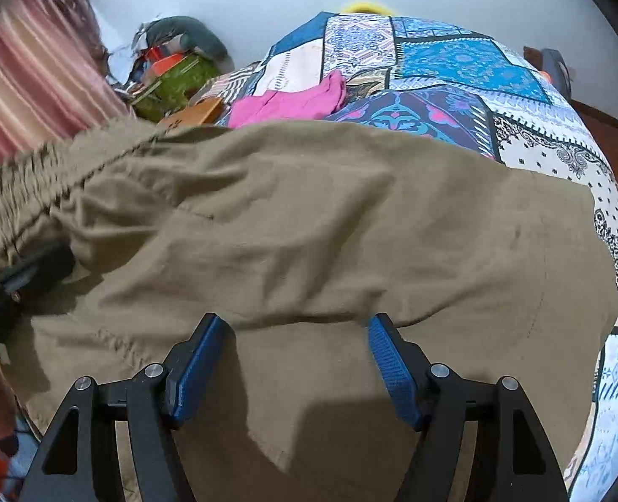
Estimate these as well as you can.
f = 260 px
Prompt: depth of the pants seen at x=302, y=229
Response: Roughly 0.124 metres from the viewpoint.

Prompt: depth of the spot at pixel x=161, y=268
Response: Roughly 0.121 metres from the viewpoint.

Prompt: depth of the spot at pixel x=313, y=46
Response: Roughly 0.492 metres from the viewpoint.

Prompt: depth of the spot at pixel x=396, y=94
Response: Roughly 0.244 metres from the viewpoint.

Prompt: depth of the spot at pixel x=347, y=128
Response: Roughly 0.149 metres from the viewpoint.

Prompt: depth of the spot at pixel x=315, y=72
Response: Roughly 0.475 metres from the viewpoint.

